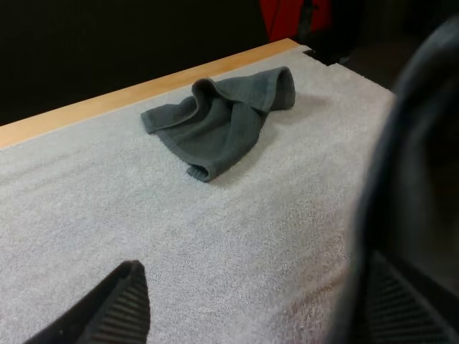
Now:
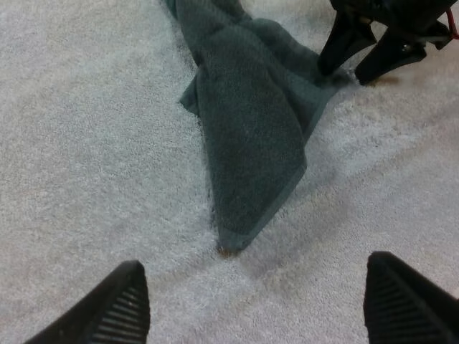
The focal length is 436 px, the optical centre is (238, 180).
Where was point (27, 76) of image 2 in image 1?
[78, 257]
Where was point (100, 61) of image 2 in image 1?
[141, 236]
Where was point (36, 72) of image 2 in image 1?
[85, 253]
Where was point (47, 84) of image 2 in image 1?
[95, 263]
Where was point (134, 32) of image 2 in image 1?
[169, 207]
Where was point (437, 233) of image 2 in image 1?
out of view
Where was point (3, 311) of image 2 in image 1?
out of view
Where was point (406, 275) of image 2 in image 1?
on the gripper
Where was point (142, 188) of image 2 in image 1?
out of view
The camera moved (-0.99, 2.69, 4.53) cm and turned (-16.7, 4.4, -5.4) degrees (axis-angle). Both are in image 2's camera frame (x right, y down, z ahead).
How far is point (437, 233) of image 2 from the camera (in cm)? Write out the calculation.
Same point in image 1: out of view, so can't triangulate
Estimated depth ~ 40.5 cm
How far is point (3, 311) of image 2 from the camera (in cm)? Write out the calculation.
Same point in image 1: out of view, so can't triangulate
Estimated depth ~ 31.8 cm
